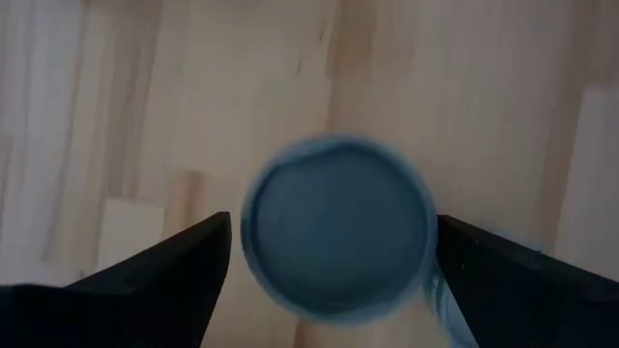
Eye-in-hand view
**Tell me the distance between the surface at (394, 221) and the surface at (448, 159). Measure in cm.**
9.0

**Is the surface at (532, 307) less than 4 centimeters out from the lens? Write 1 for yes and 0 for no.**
0

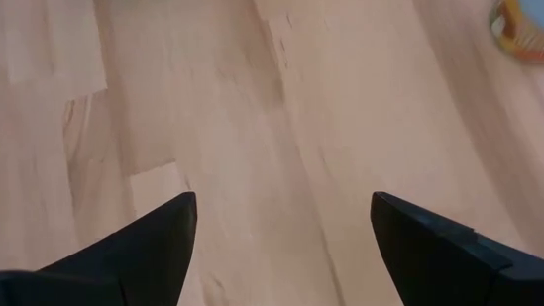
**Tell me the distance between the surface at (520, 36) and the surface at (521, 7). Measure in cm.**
1.8

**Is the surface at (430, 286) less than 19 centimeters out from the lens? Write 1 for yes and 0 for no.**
1

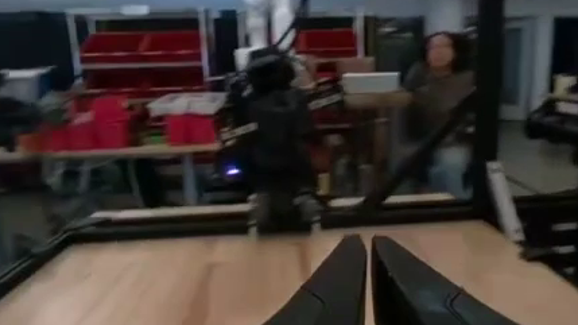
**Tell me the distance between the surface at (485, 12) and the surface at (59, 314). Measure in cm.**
75.1

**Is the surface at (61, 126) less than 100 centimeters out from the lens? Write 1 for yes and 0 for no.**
0

